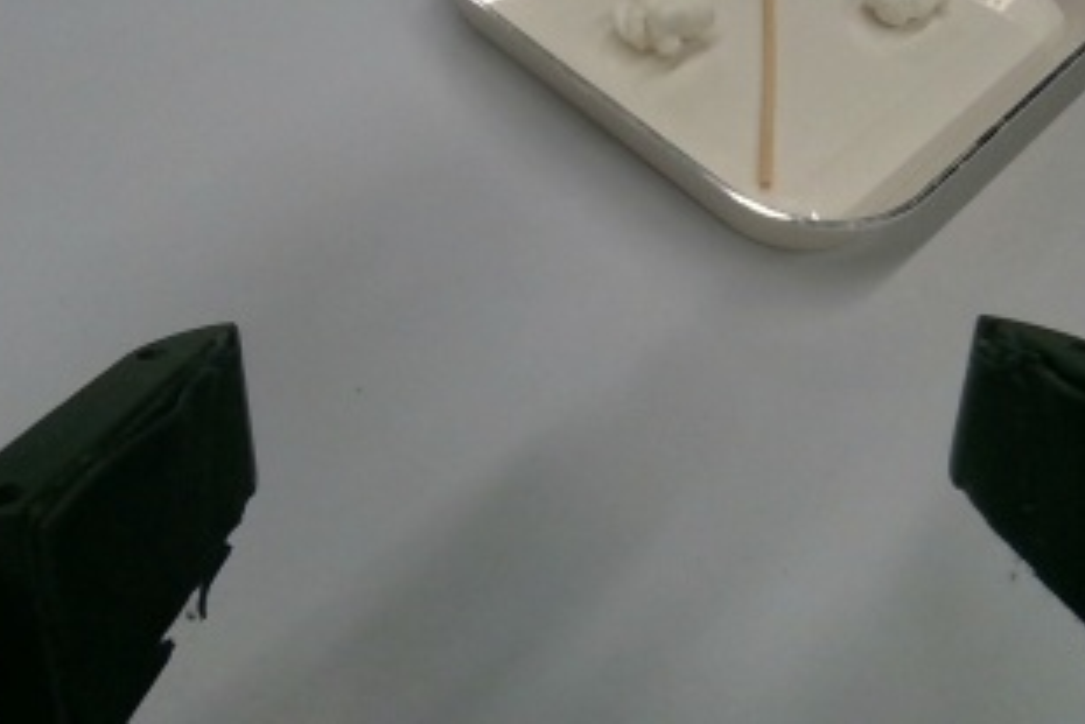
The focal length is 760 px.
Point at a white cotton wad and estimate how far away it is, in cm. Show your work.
Location: (663, 15)
Edges: (618, 10), (706, 32)
Span in pixels = sqrt((706 - 618)**2 + (32 - 10)**2) = 91 px
Physical span ~ 2.4 cm
Depth = focal length * physical span / span in pixels = 760 * 2.4 / 91 = 20.0 cm
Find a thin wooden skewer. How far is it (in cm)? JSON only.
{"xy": [764, 138], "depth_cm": 19.2}
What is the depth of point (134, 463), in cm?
6.8
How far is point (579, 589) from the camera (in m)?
0.138
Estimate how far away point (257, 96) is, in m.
0.204
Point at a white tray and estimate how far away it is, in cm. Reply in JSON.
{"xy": [901, 99], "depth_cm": 20.0}
